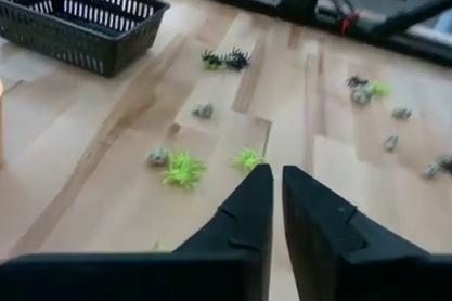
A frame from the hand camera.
fingertip distance (the green spider near (250, 155)) = 8 in
measured fingertip distance to the small black plastic spider near (236, 57) = 13 in
